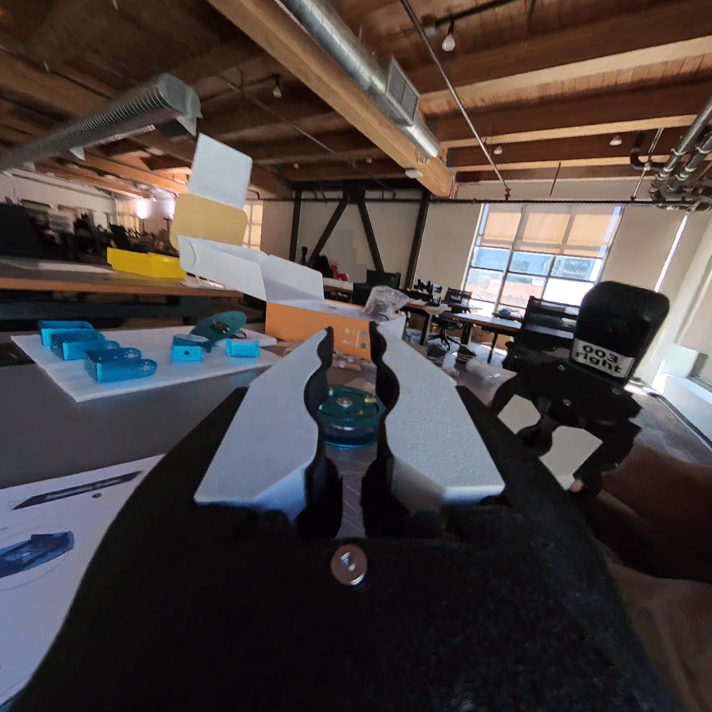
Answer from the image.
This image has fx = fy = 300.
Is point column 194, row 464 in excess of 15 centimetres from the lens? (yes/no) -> no
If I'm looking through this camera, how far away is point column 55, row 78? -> 188.2 inches
